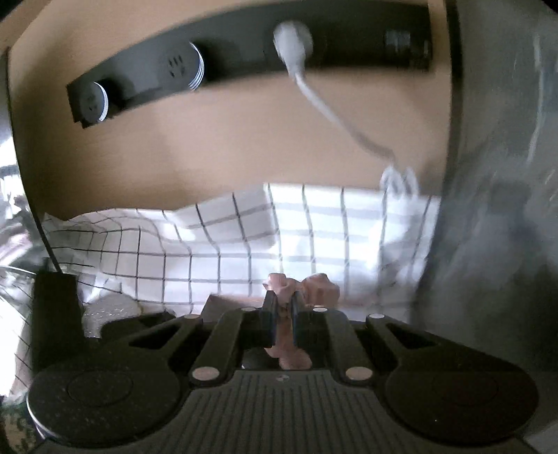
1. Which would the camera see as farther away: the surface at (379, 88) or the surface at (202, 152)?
The surface at (202, 152).
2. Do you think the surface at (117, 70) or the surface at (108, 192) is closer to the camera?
The surface at (117, 70).
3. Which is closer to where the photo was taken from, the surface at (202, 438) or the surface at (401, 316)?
The surface at (202, 438).
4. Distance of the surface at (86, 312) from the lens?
317 millimetres.
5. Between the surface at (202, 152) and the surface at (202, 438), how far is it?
325 millimetres.
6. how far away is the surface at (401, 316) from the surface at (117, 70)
513 millimetres.
